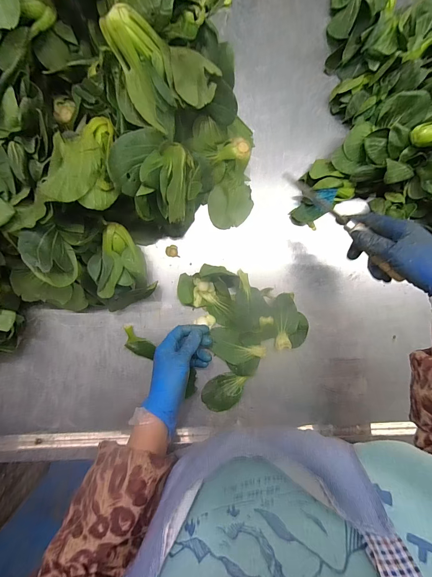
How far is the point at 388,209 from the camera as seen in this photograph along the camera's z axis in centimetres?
42.9

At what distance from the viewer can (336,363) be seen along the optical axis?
471 millimetres

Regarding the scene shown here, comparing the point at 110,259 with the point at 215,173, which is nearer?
the point at 110,259

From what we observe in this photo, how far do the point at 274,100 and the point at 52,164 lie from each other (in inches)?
13.94

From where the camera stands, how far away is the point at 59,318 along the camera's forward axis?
0.43 meters

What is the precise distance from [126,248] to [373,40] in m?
0.46

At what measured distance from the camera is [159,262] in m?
0.45

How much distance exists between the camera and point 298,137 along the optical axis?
1.513ft

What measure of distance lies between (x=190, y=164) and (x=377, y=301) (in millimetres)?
364

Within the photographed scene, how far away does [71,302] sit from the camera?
1.280 feet

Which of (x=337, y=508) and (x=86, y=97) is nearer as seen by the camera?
(x=337, y=508)

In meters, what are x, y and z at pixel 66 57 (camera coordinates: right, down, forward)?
(-0.195, -0.300, 0.370)

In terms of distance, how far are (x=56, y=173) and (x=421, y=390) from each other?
1.510 ft

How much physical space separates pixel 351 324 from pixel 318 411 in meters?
0.15

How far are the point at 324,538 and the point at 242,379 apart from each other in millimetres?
255

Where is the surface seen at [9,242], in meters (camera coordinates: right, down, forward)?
(-0.241, -0.054, 0.332)

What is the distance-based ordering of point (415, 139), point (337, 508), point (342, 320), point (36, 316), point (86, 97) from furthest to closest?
point (342, 320), point (36, 316), point (415, 139), point (86, 97), point (337, 508)

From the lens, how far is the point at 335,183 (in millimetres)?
431

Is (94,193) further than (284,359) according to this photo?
No

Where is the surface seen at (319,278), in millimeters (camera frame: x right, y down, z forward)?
(169, -16, 466)

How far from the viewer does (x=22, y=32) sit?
32.2cm

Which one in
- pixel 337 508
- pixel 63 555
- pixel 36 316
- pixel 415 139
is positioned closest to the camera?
pixel 337 508

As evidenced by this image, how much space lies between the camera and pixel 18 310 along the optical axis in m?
0.41
